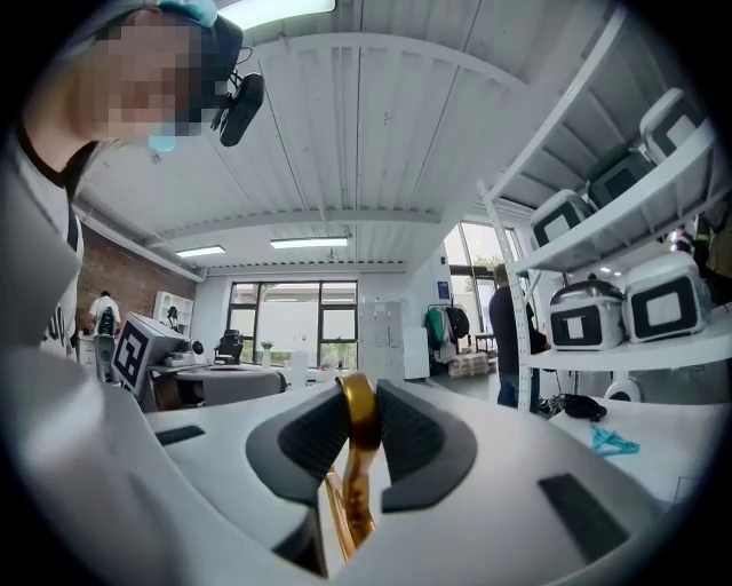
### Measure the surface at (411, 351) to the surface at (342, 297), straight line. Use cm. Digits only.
190.6

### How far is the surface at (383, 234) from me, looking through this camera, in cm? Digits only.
272.5

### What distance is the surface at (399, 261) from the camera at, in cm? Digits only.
369.4

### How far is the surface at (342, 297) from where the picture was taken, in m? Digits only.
3.910

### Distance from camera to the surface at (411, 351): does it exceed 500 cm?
No.

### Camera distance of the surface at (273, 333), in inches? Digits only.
142.6

